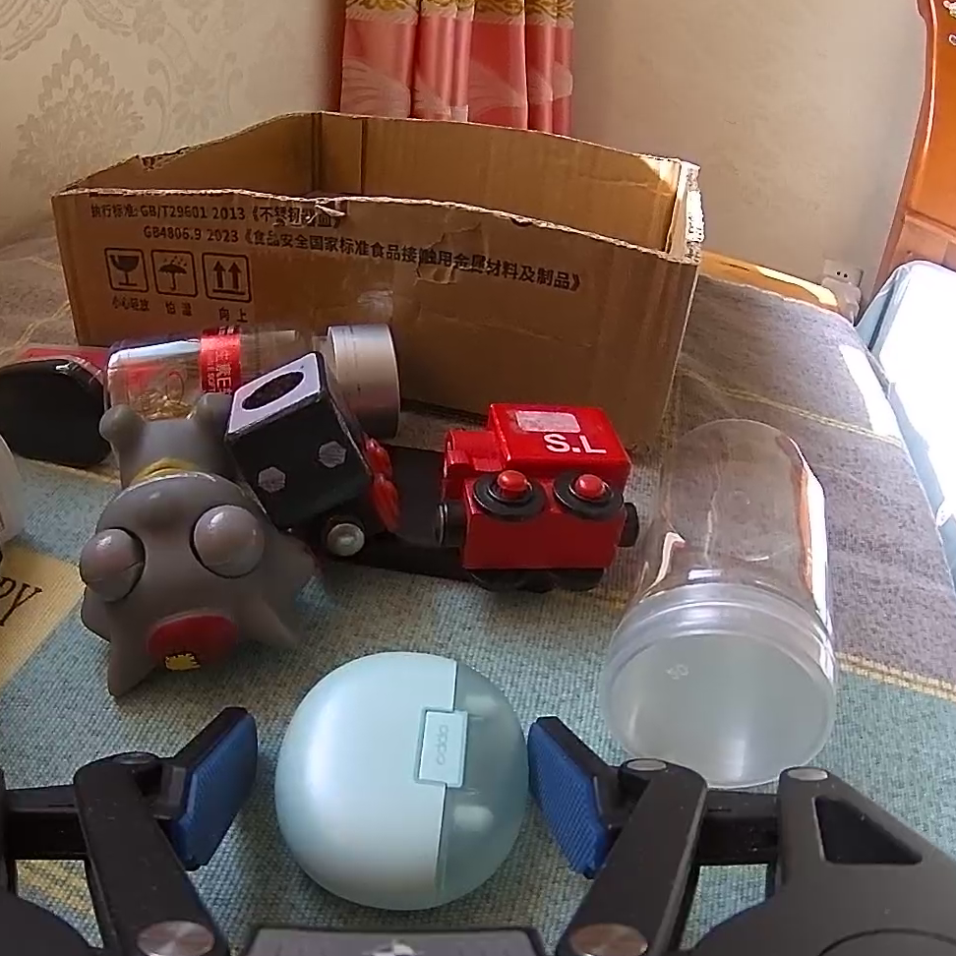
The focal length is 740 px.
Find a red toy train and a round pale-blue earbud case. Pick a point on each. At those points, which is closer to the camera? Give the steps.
Red toy train: at (532, 496), depth: about 17.9 cm
Round pale-blue earbud case: at (404, 776), depth: about 12.4 cm
Comparison: 12.4 < 17.9
Closer: round pale-blue earbud case
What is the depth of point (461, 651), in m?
0.187
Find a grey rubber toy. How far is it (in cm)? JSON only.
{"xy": [193, 574], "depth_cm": 16.2}
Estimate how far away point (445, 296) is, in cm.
23.3
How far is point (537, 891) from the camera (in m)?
0.135
